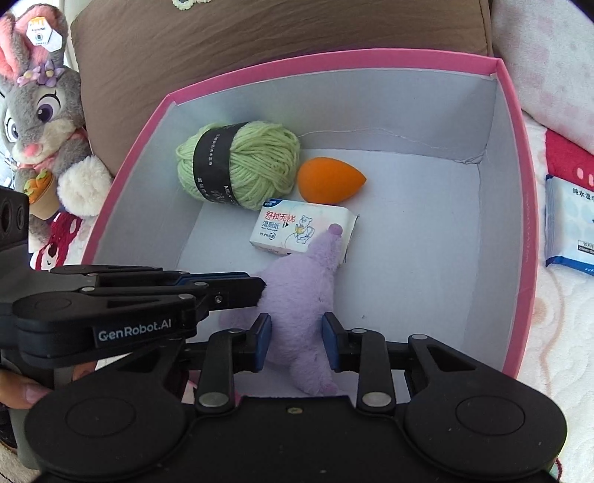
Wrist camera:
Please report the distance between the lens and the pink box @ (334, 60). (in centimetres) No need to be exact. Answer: 14 centimetres
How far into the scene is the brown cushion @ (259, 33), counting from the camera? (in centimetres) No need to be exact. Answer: 17 centimetres
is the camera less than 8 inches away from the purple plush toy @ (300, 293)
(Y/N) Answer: Y
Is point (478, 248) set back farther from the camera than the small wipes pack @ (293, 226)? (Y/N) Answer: N
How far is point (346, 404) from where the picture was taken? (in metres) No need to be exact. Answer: 0.05 metres
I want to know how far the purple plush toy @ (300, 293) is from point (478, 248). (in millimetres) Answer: 132 millimetres
